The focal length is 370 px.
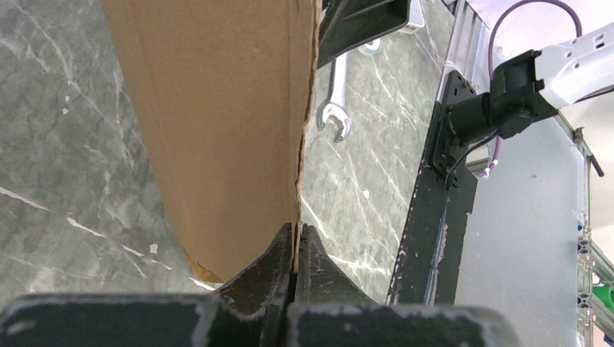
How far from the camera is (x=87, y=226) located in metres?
0.271

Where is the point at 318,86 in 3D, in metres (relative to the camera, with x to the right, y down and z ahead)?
(0.014, -0.100, 0.434)

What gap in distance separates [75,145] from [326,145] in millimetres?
240

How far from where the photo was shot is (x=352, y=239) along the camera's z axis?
41.1cm

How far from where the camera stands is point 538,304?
61.2cm

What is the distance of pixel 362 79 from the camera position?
1.585ft

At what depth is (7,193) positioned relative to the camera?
0.818ft

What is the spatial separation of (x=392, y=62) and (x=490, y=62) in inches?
11.78

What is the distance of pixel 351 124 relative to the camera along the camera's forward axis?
452mm

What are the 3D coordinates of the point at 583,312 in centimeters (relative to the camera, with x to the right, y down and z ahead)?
(54.8, 27.5, 70.1)

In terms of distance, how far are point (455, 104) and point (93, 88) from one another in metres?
0.472

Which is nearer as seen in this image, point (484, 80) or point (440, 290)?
point (440, 290)

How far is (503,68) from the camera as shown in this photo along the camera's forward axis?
1.616ft

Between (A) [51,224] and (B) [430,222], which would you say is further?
(B) [430,222]

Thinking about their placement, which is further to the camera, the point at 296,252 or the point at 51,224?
the point at 51,224

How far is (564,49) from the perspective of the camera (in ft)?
1.417

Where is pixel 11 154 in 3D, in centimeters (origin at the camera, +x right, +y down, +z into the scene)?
(-20.1, -1.3, 25.6)

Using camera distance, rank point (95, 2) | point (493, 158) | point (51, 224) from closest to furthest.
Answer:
point (51, 224), point (95, 2), point (493, 158)

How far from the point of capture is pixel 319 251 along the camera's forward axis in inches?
4.35

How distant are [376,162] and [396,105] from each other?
0.101m

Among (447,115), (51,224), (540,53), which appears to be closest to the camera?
(51,224)

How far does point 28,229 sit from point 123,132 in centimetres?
9.5

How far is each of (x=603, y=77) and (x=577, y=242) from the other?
0.512m
